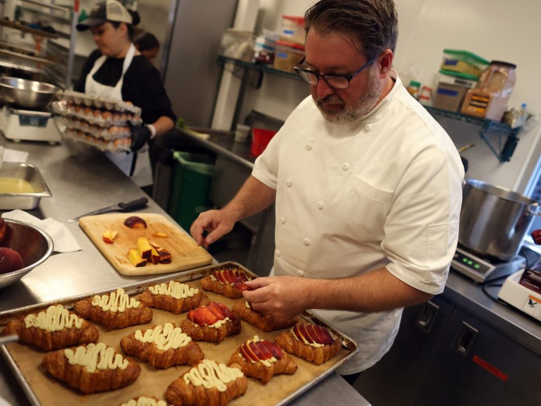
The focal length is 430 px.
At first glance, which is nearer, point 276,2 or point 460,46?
point 460,46

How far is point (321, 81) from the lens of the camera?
137cm

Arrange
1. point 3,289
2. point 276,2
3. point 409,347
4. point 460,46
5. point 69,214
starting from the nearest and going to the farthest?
point 3,289 < point 69,214 < point 409,347 < point 460,46 < point 276,2

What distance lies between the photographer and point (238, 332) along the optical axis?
1314 mm

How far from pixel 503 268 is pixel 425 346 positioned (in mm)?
592

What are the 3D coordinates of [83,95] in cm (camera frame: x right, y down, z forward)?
(-102, -59, 231)

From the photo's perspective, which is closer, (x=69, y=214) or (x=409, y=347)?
(x=69, y=214)

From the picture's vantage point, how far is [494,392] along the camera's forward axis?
1965 millimetres

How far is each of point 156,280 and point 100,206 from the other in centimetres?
77

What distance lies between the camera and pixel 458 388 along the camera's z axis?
209cm

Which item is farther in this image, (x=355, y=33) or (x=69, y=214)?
(x=69, y=214)

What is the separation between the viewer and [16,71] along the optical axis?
3280 mm

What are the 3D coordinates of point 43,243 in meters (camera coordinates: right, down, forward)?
(-0.71, 0.13, 1.33)

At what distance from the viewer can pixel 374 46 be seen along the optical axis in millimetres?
1283

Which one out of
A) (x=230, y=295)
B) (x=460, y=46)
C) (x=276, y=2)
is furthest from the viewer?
(x=276, y=2)

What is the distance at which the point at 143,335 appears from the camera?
1.13 meters

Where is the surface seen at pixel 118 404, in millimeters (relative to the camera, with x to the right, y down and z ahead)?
(-344, 455, 958)

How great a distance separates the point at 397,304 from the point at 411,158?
46 cm

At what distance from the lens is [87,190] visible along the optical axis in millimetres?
2160

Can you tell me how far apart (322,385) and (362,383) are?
152 centimetres

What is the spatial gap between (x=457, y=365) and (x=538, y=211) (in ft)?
3.02

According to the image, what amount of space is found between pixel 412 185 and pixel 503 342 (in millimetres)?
1113

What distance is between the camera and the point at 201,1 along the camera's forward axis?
4.02 m
